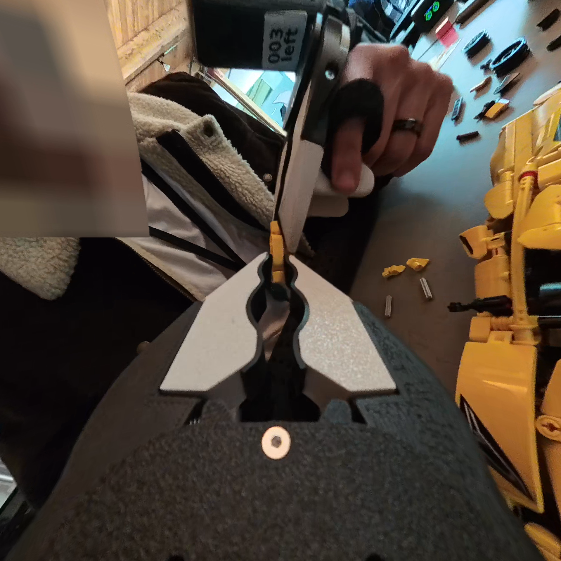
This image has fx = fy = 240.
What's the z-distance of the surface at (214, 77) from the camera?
About 482.8 cm
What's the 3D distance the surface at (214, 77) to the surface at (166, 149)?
About 616.4 cm
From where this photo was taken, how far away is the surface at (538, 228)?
About 9.6 cm
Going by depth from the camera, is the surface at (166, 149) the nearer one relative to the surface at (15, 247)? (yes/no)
No
